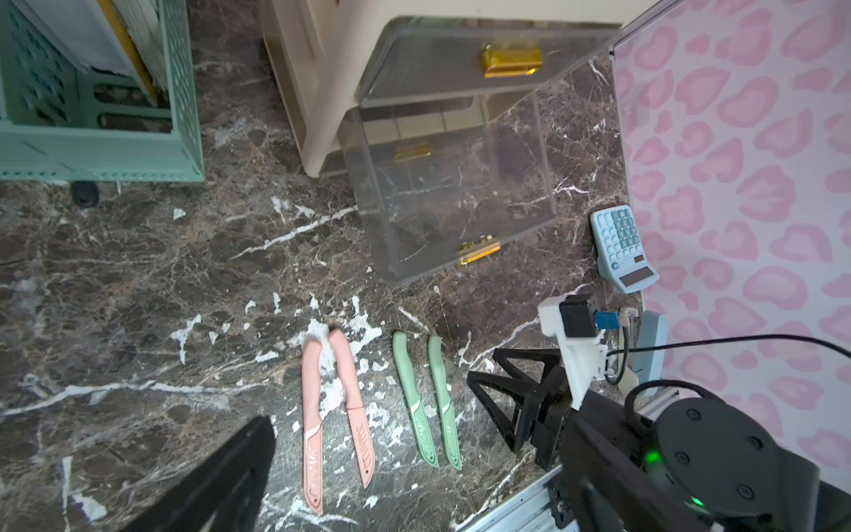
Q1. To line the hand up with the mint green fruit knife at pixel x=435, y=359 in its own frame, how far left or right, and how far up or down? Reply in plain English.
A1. Go 2.6 centimeters right and 18.4 centimeters down.

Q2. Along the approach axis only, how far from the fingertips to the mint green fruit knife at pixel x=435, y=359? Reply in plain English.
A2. 22.6 centimeters from the fingertips.

